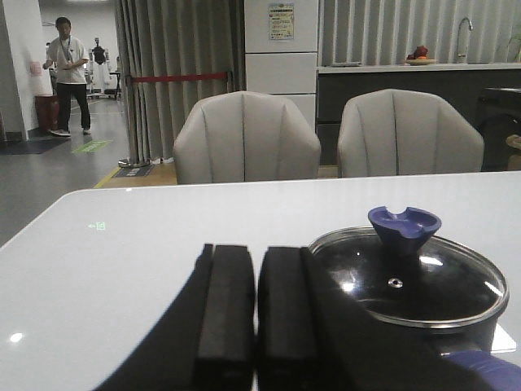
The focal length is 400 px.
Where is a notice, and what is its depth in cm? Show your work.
Position in the image: (282, 20)
Edges: (269, 22), (294, 22)
Apparent size = 294 − 269 = 25 px
Real size ≈ 19.0 cm
Distance from the camera = focal length × real size ÷ apparent size = 400 × 19.0 ÷ 25 = 304.0 cm
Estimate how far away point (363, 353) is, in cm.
6.7
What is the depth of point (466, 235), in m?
0.65
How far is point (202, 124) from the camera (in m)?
1.32
